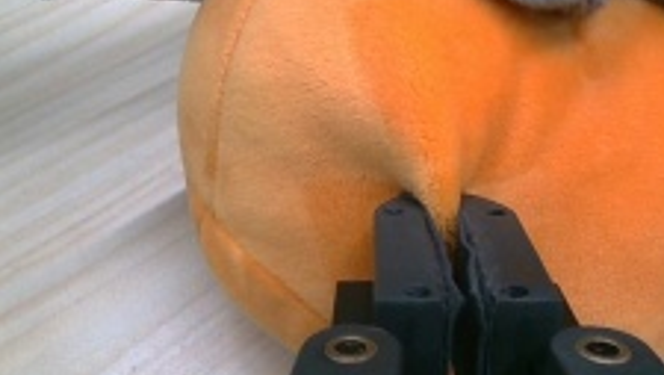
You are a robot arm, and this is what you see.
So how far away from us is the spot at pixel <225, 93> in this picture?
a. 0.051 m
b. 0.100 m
b
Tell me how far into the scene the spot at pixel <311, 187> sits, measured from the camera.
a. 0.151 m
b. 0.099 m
b
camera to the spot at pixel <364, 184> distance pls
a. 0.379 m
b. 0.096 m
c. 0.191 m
b
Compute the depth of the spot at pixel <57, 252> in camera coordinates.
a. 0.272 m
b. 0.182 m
b
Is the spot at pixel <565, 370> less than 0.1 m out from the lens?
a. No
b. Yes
b
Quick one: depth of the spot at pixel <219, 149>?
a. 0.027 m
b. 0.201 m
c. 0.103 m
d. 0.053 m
c
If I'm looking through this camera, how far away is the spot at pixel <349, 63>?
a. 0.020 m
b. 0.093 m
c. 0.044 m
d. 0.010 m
b
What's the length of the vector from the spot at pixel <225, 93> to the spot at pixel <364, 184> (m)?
0.026 m.
